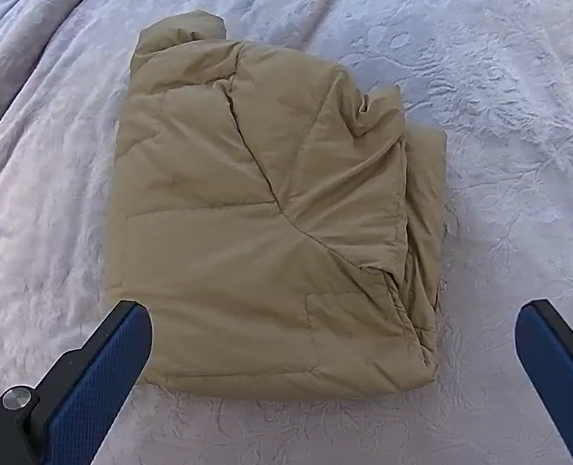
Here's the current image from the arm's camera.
Operator: distance from camera to point [314, 184]? No need to be exact.
Robot: 307 millimetres.
Operator: Is point [514, 156] more remote from the camera than point [276, 316]? (Y/N)
Robot: Y.
Operator: For this image, determine the depth of the tan quilted puffer jacket near [274, 223]. No need to be exact.
Robot: 304 millimetres.
